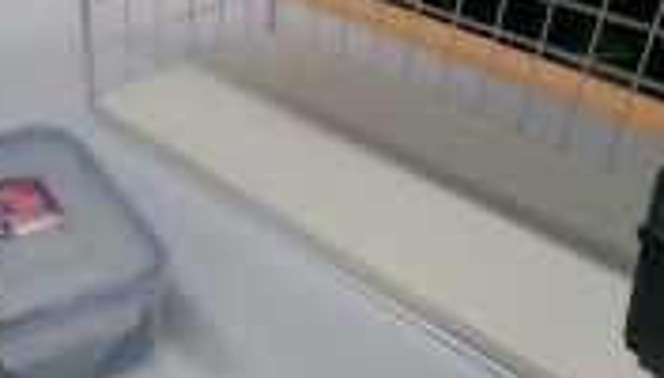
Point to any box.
x=47, y=262

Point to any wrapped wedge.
Wrapped wedge not found.

